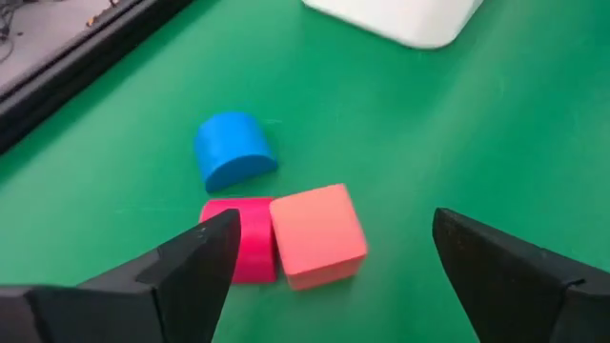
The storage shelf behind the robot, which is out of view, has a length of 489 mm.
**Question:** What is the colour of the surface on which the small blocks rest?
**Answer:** Green

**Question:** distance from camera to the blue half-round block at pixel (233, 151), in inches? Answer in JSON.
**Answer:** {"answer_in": 5.6}

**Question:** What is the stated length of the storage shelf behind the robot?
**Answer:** 489 mm

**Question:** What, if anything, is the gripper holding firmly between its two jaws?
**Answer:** Nothing

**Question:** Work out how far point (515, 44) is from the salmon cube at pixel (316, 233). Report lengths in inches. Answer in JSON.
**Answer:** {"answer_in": 7.6}

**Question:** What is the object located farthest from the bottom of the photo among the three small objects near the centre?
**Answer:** A blue half-round block

